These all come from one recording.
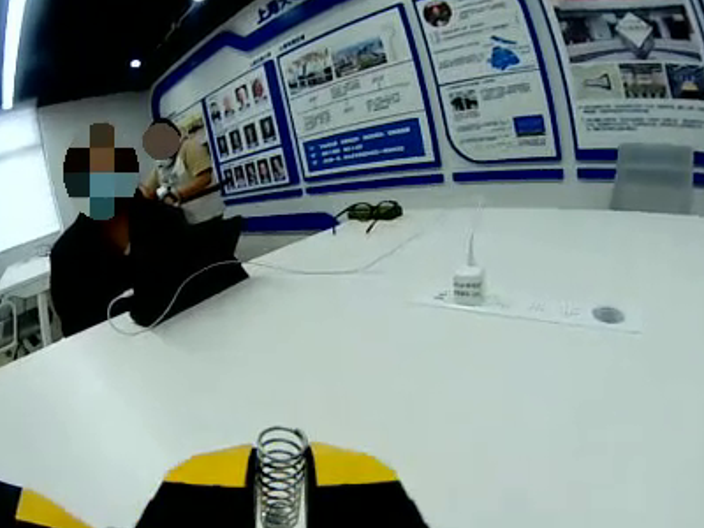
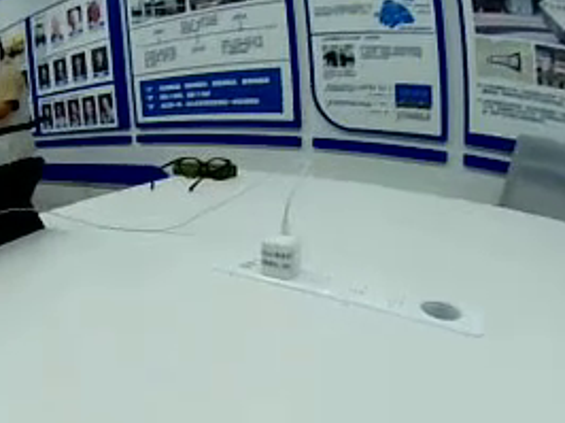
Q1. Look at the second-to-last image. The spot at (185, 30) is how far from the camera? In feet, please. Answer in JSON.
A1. {"answer_ft": 10.0}

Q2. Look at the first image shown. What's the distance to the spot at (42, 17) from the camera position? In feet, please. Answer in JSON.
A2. {"answer_ft": 6.1}

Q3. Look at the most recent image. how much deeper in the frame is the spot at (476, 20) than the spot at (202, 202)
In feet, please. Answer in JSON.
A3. {"answer_ft": 3.2}

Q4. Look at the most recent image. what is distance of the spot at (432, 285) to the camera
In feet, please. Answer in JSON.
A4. {"answer_ft": 1.5}

